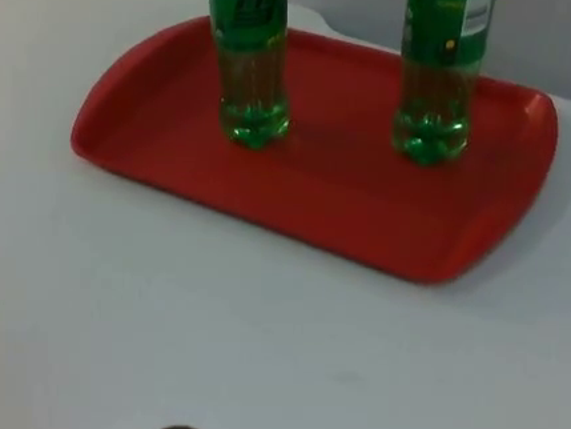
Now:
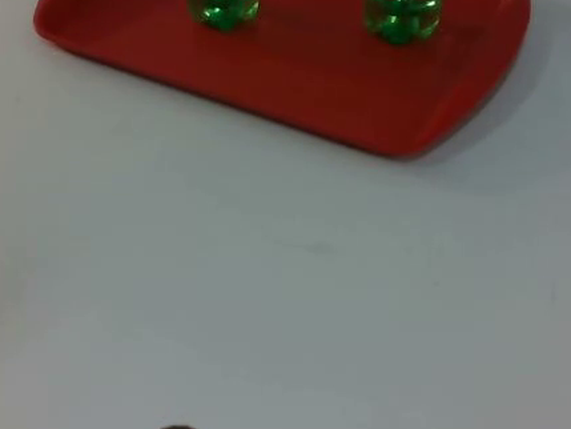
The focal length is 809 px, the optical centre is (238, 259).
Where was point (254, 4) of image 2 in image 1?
[284, 123]
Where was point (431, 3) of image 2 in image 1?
[458, 126]
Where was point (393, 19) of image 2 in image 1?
[419, 142]
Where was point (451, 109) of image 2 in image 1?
[481, 234]
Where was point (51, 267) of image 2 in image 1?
[80, 394]
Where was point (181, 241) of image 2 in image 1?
[210, 369]
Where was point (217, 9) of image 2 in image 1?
[247, 130]
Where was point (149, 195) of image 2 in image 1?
[179, 319]
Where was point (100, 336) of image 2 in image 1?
out of view
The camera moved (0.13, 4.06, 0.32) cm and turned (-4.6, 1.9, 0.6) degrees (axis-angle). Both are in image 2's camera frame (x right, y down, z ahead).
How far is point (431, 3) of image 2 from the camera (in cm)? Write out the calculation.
Match in image 1: (458, 126)
Lens distortion: small
Corrected for the turn = (458, 126) rotated by (4.6, -1.9, -0.6) degrees = (431, 57)
Shift in y = 57 − 3 = 54 px
Pixels from centre = 57 − 259 = -202 px
Depth = (focal length × move down − pixels from centre × move ahead) ÷ shift = (809 × 4.06 − (-202) × 0.32) ÷ 54 = (3284.54 − (-64.64)) ÷ 54 = 3349.18 ÷ 54 = 62.0 cm
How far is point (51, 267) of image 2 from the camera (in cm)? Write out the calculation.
Match in image 1: (80, 394)
Lens distortion: small
Corrected for the turn = (80, 394) rotated by (4.6, -1.9, -0.6) degrees = (55, 330)
Shift in y = 330 − 267 = 63 px
Pixels from centre = 330 − 259 = 71 px
Depth = (focal length × move down − pixels from centre × move ahead) ÷ shift = (809 × 4.06 − 71 × 0.32) ÷ 63 = (3284.54 − 22.72) ÷ 63 = 3261.82 ÷ 63 = 51.8 cm
